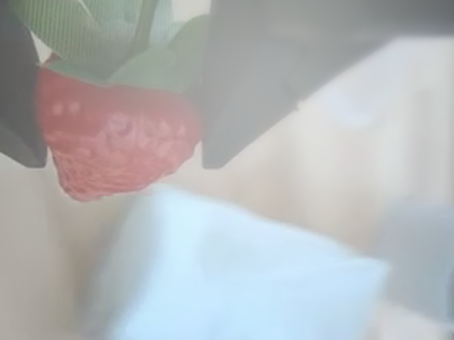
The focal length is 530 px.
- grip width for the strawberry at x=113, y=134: 0.027 meters
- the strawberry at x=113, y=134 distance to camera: 0.090 meters
